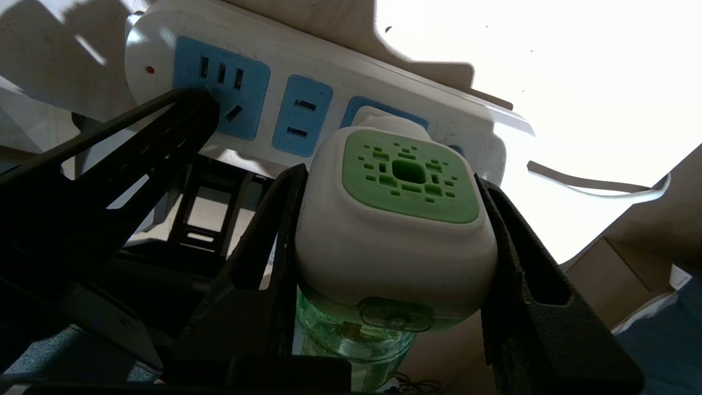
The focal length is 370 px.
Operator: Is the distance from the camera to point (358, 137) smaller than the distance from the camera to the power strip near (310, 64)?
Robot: yes
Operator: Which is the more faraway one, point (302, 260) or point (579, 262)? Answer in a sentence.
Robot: Point (579, 262) sits farther back.
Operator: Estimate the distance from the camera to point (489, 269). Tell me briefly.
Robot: 9 centimeters or so.
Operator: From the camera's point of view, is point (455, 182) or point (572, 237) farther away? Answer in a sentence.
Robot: Point (572, 237) is deeper.
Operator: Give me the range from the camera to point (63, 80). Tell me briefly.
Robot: Roughly 19 centimeters.
